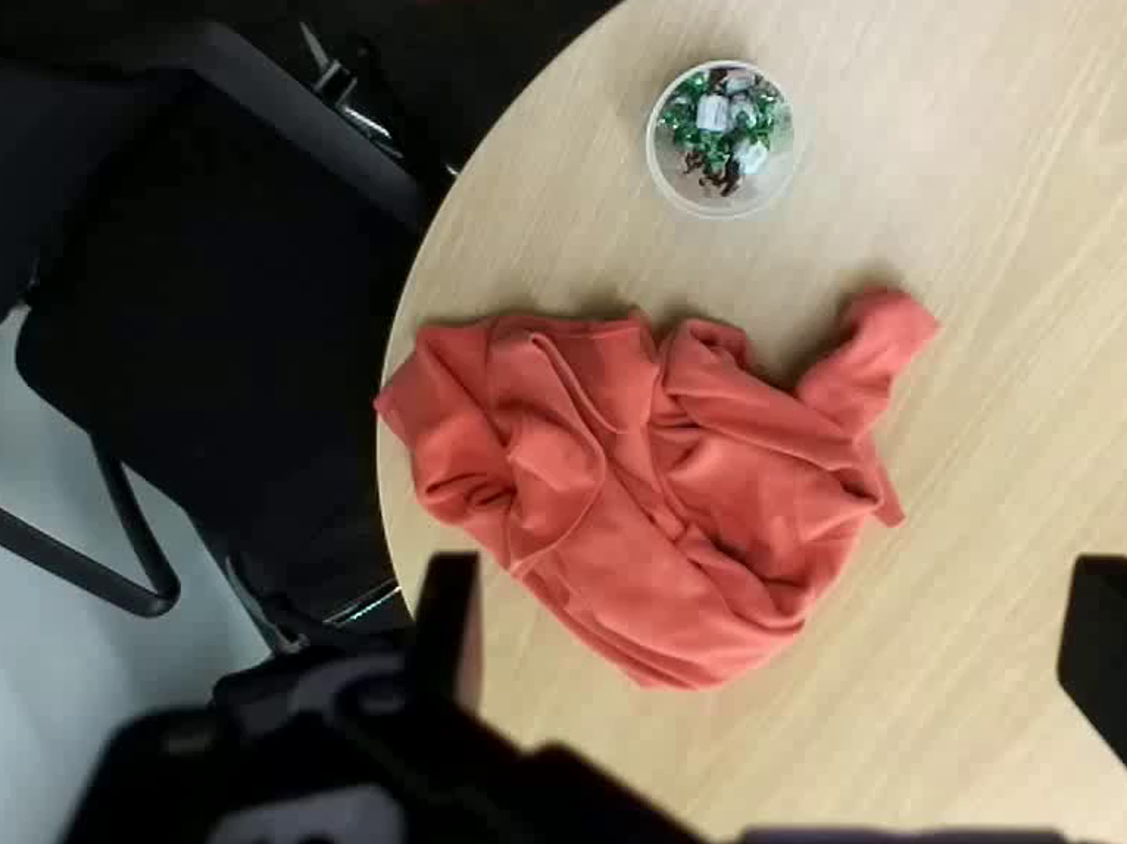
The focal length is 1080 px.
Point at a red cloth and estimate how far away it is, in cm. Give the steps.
Position in the image: (646, 484)
Opposite edges: (430, 514), (889, 482)
Span in pixels = √((889 − 430)² + (514 − 482)²) = 460 px
True span ≈ 34.6 cm
Distance from the camera = focal length × true span / span in pixels = 1080 × 34.6 / 460 = 81.2 cm
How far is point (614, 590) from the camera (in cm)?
82.7
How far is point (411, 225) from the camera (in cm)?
90.5
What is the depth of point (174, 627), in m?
1.534
